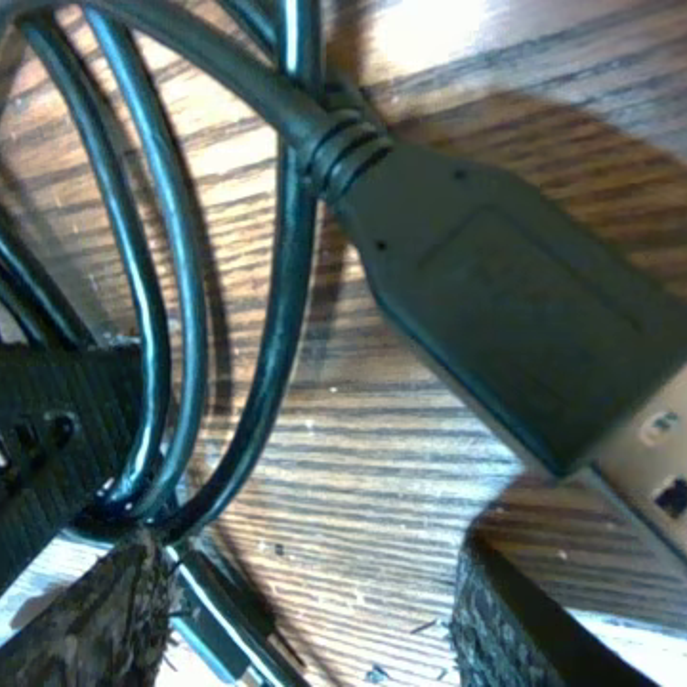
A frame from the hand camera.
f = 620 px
### in gripper-cam coordinates, is the plug at <552, 334> an up move or a down move? Answer in a sentence.
Judging by the wrist camera, the tool tip reaches alignment with the plug at <552, 334> by moving up.

### Which way to the plug at <552, 334> from the tool tip, left or right? Tell me briefly.
Measured against the claw, the plug at <552, 334> lies right.

